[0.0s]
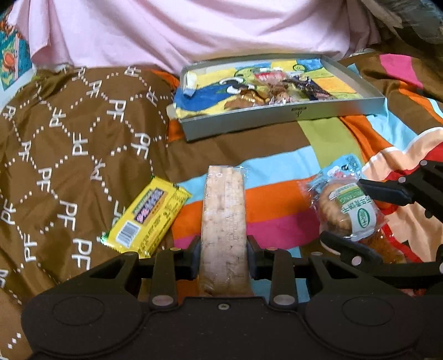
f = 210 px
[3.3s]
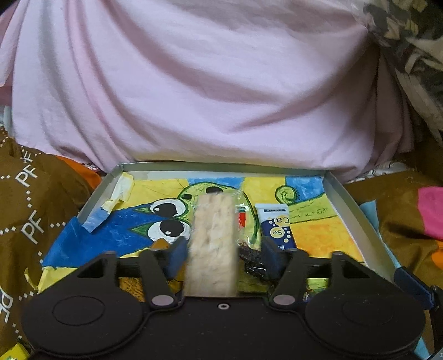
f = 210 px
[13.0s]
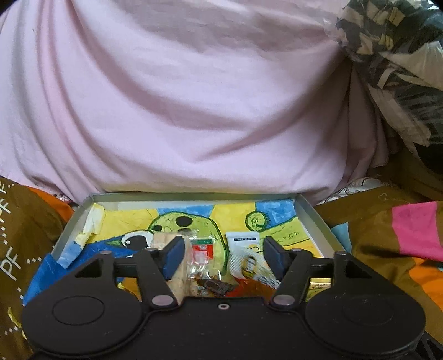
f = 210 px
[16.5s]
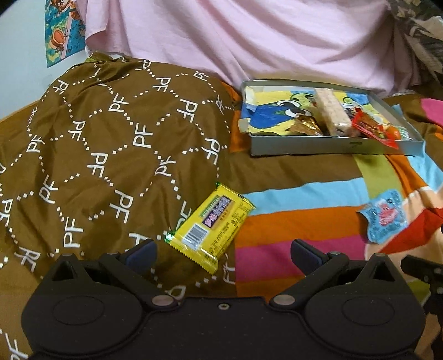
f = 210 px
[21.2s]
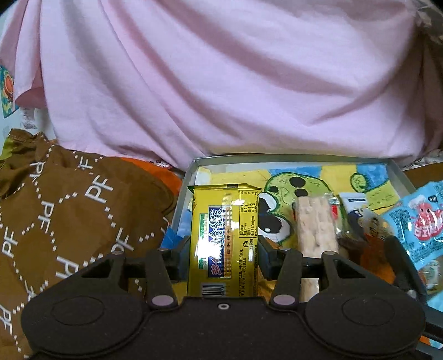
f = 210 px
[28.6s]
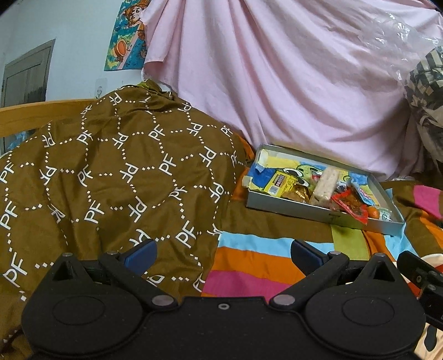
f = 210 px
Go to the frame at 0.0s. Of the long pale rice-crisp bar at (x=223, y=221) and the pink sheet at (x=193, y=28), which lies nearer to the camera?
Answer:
long pale rice-crisp bar
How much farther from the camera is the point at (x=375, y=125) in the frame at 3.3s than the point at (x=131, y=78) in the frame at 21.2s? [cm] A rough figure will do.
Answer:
8
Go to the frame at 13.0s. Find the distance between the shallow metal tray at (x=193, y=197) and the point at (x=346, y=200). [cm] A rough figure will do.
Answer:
24
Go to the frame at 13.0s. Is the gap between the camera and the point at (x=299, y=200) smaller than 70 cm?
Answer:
yes
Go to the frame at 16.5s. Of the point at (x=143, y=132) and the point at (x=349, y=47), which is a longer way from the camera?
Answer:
point at (x=349, y=47)
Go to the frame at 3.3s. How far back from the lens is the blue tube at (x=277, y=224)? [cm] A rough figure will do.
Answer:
23
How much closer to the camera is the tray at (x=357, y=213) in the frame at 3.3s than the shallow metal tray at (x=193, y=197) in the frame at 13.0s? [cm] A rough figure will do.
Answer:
8
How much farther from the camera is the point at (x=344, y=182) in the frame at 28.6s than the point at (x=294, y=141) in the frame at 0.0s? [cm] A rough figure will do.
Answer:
22
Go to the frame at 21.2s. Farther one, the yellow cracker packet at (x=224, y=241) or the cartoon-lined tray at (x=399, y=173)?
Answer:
cartoon-lined tray
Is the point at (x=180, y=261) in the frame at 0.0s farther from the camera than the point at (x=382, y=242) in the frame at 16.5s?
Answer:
no
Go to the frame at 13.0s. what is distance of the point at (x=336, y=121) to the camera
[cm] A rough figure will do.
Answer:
36
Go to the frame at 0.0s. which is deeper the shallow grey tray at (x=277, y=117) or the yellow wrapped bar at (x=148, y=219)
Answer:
shallow grey tray
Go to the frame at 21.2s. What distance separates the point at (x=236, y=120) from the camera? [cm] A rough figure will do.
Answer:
26
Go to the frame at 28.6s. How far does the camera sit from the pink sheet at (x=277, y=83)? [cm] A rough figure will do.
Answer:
51
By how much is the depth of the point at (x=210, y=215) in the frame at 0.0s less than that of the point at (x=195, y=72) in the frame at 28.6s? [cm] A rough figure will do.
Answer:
36
